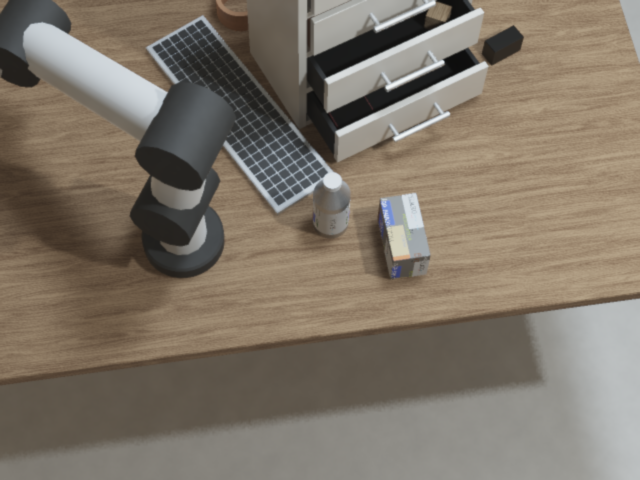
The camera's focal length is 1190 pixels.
The range from the camera to the block @ (437, 16) is two hundred eleven centimetres.
The range from the camera to the box @ (403, 236) is two hundred one centimetres.
The range from the camera to the bottle is one hundred ninety-nine centimetres.
The box @ (403, 236) is approximately eight centimetres in width.
The width across the bottle works out to six centimetres.
